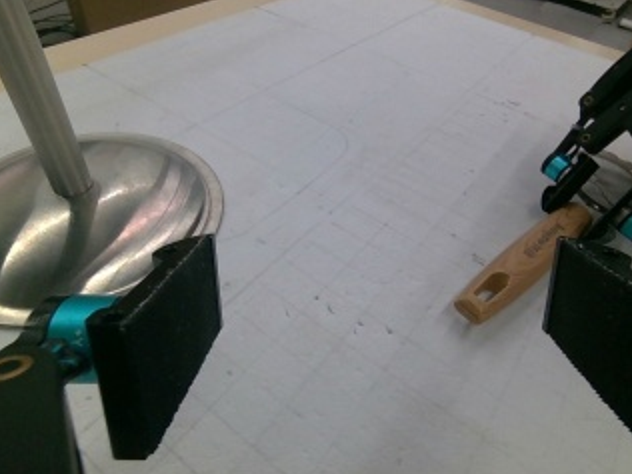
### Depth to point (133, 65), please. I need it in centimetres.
36.9

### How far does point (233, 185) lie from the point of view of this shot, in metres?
0.273

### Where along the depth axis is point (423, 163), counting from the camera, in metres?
0.302

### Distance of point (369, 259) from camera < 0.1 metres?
No.

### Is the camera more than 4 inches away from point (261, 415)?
Yes.

